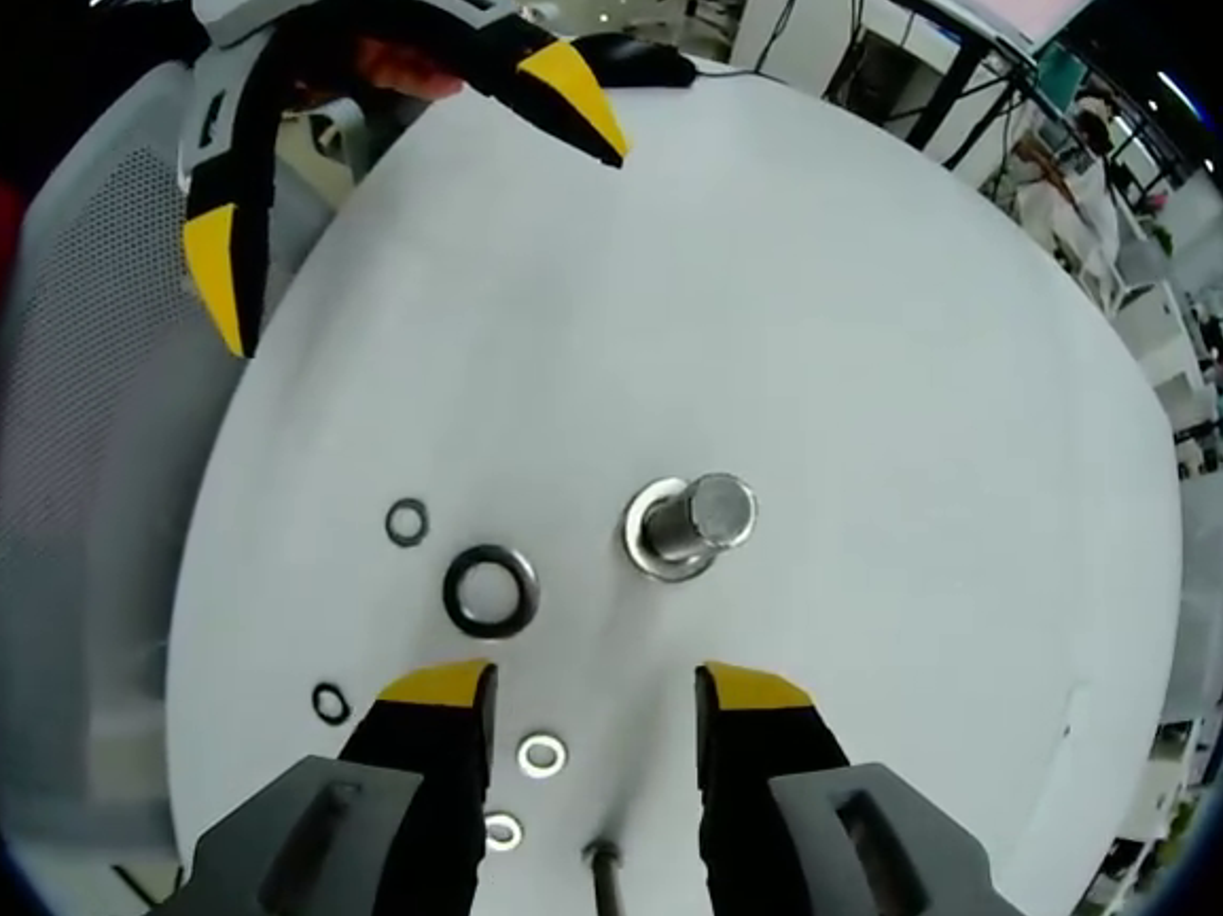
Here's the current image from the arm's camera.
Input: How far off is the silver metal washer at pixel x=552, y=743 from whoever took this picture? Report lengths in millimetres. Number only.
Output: 145
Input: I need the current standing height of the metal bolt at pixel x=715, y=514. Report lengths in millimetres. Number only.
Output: 67
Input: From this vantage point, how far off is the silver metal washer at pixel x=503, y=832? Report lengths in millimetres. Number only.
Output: 135
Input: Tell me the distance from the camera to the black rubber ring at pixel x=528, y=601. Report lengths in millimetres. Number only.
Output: 158
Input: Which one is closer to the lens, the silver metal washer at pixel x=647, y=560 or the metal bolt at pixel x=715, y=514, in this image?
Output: metal bolt
